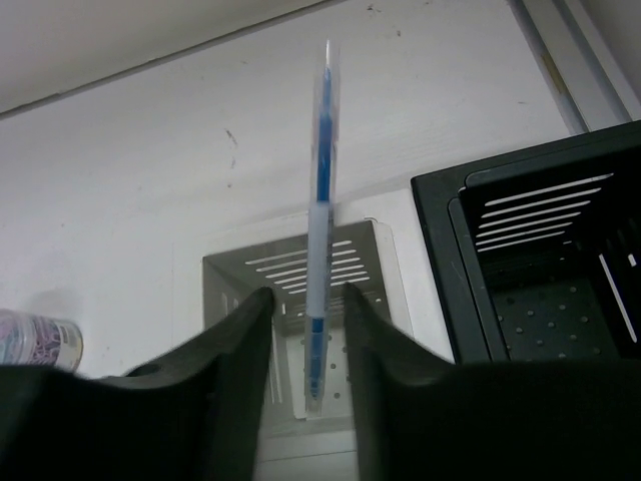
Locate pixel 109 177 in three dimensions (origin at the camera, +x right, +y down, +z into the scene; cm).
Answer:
(-20.6, -6.3, 38.0)

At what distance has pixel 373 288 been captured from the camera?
0.207m

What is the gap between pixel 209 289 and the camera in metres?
0.169

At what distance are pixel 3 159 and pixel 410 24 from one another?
44.9 cm

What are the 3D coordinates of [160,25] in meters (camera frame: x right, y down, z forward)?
(-0.166, -0.223, 0.402)

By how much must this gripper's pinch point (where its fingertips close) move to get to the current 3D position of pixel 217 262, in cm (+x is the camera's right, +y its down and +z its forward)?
(-4.1, -1.1, 2.6)

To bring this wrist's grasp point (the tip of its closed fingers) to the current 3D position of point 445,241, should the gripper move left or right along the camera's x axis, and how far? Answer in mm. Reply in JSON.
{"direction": "right", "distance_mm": 51}

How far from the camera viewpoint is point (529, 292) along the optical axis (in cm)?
24.1

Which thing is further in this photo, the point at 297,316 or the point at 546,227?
the point at 297,316

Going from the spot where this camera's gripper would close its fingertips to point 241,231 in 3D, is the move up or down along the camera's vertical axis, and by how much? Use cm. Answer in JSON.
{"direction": "up", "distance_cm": 2.4}

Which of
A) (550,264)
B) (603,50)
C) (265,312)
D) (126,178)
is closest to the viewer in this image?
(265,312)

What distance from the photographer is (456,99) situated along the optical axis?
0.313 meters

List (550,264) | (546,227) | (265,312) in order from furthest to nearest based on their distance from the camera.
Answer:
(550,264) > (546,227) > (265,312)

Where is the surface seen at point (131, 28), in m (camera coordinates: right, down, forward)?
(-0.195, -0.220, 0.401)

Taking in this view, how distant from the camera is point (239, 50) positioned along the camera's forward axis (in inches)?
15.53

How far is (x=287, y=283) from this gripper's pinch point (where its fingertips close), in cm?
6.4

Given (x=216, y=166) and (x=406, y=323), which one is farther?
(x=216, y=166)

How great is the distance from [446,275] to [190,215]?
0.255 m

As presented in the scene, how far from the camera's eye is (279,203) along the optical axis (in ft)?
1.054

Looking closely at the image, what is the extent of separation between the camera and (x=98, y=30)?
398 mm

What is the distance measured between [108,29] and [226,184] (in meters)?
0.222

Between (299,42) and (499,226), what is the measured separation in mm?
285

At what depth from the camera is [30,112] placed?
447 millimetres

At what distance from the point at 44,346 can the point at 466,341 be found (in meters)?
0.302

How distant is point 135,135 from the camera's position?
391 millimetres

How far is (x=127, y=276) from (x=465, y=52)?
1.117 feet

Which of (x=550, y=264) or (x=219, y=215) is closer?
(x=550, y=264)
